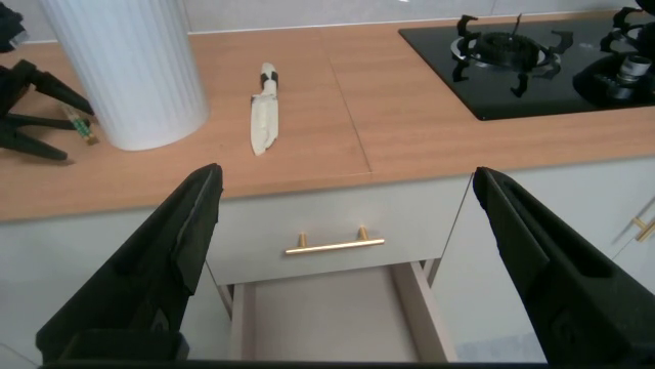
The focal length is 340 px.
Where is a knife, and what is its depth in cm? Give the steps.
Pixel: (264, 100)
Endpoints: (252, 109), (277, 109)
Apparent span = 277 − 252 = 25 px
Physical span ≈ 3.3 cm
Depth = focal length × physical span / apparent span = 340 × 3.3 / 25 = 44.9 cm
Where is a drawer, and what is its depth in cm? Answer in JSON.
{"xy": [353, 316], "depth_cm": 58.4}
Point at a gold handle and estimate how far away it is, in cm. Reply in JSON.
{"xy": [364, 241], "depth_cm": 42.6}
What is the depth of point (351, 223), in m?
0.42
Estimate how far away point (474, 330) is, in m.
0.71
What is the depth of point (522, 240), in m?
0.09
